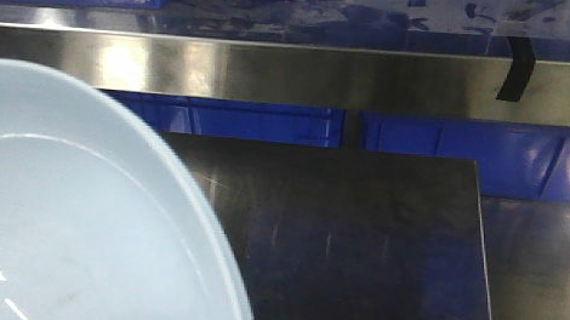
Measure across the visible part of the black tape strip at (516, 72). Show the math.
Physical size ≈ 5.6 cm
Edge pixels: (511, 101), (524, 38)
Size in pixels = √((524 - 511)² + (101 - 38)²) = 64 px
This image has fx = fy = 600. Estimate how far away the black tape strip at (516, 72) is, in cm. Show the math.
Depth = focal length × physical size / size in pixels = 600 × 5.6 / 64 = 52.5 cm
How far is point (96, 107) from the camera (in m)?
0.144
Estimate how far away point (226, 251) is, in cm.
12.6
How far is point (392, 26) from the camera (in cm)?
54.8
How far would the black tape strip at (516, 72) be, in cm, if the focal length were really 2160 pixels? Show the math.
Depth = focal length × physical size / size in pixels = 2160 × 5.6 / 64 = 189.0 cm
